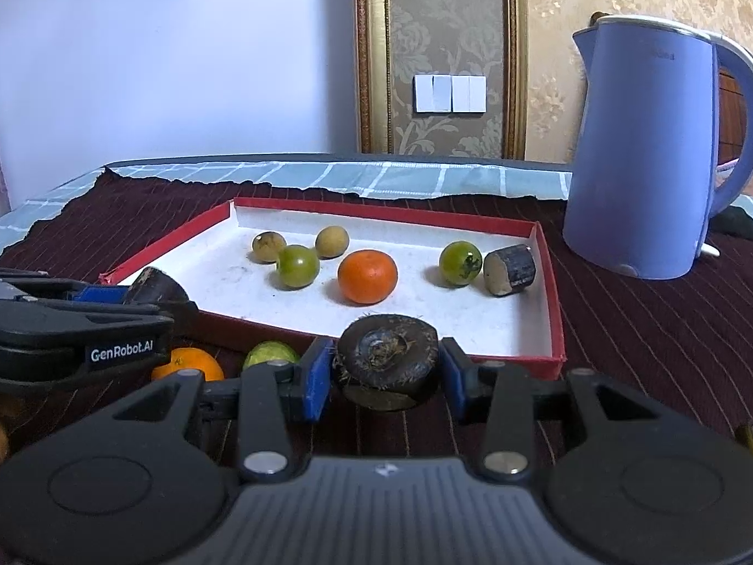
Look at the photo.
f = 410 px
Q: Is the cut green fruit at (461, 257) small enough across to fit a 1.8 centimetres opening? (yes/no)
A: no
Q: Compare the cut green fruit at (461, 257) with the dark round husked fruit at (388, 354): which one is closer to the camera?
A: the dark round husked fruit
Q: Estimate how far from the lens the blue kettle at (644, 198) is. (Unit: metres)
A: around 0.300 metres
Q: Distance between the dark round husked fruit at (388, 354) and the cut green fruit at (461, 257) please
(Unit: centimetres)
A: around 18.5 centimetres
